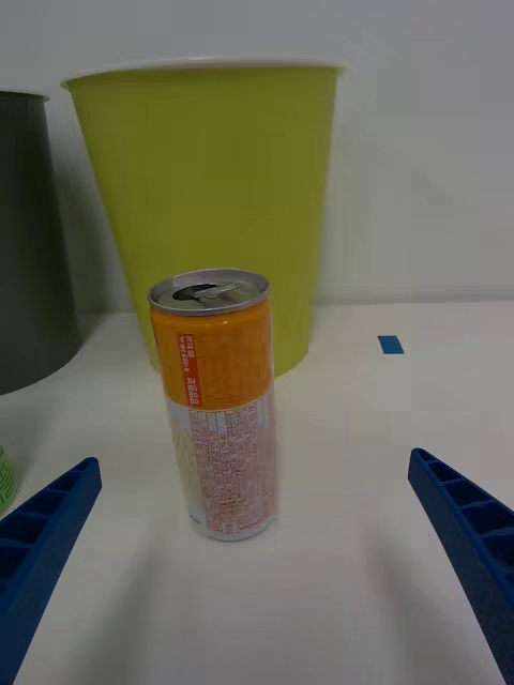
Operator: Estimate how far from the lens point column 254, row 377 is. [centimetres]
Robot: 17.6 centimetres
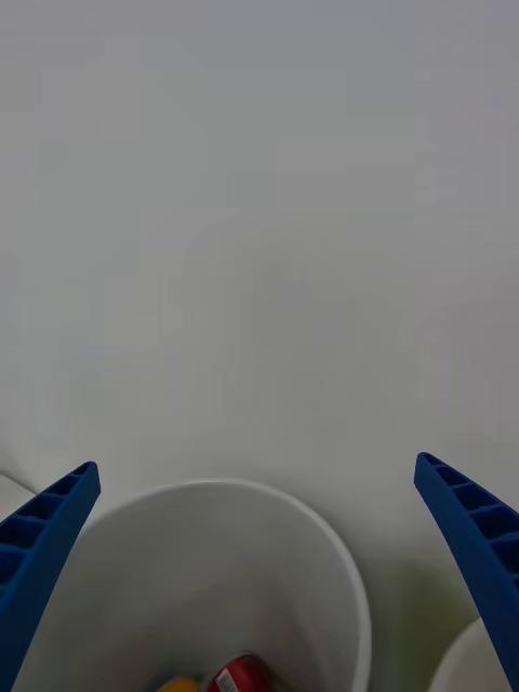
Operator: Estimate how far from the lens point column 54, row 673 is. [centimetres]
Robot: 27.6 centimetres
